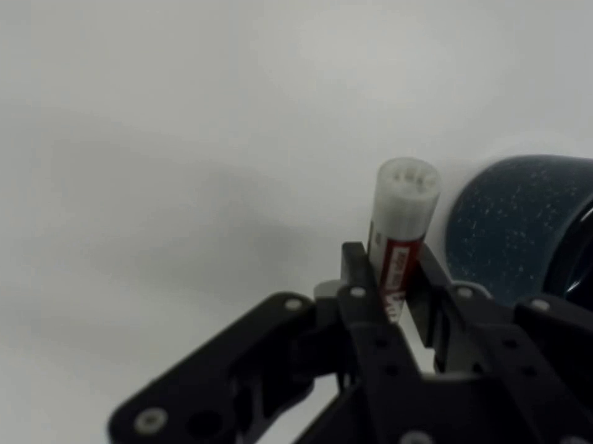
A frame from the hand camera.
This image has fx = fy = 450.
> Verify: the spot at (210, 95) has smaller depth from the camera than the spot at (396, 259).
no
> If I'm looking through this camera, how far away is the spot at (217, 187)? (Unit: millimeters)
241 mm
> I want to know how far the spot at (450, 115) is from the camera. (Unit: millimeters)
247 mm
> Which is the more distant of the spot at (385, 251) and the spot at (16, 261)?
the spot at (16, 261)
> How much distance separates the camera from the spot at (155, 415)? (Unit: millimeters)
83 mm
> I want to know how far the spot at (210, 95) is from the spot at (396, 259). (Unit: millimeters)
137 mm
